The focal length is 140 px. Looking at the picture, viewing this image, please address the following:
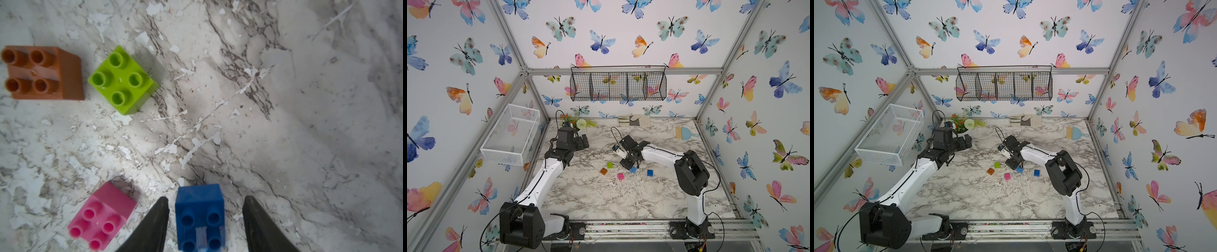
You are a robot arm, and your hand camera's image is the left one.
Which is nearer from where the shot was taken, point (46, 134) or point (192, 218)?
point (192, 218)

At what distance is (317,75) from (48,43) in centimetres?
22.1

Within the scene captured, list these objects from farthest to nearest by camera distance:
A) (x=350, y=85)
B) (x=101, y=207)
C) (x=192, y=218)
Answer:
(x=350, y=85) > (x=101, y=207) > (x=192, y=218)

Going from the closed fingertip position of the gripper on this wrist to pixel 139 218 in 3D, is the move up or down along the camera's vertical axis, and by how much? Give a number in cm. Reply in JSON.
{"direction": "down", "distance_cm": 2.8}

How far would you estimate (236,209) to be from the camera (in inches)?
5.25

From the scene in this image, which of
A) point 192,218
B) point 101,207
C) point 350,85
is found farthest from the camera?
point 350,85

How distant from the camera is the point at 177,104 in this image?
0.119 m

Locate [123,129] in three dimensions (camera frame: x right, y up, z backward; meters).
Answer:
(-0.066, -0.004, -0.118)

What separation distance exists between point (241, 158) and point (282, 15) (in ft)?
0.384

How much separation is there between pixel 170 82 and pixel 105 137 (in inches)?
2.71

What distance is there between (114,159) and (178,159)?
0.175 ft

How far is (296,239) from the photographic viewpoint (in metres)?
0.142

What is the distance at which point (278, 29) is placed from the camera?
0.118 m

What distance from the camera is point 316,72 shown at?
0.125m

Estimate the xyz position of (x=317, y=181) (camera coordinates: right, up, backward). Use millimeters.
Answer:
(111, -51, -137)

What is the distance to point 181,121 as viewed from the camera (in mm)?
120

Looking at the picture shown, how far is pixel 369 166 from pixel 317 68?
10.8 cm

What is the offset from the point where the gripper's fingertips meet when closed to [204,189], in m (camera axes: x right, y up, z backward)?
(0.001, 0.007, -0.008)

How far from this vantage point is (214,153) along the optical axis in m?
0.126

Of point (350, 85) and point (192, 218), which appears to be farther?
point (350, 85)

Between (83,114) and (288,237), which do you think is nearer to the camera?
(83,114)

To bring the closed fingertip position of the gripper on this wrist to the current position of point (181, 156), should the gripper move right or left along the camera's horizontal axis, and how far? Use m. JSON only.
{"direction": "left", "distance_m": 0.019}

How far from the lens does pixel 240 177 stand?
0.130m

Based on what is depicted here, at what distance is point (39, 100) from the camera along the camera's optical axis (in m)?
0.111

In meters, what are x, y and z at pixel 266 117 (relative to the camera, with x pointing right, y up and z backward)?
(0.057, 0.007, -0.126)

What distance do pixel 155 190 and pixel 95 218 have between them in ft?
0.146

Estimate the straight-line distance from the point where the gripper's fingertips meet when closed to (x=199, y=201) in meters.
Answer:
0.008
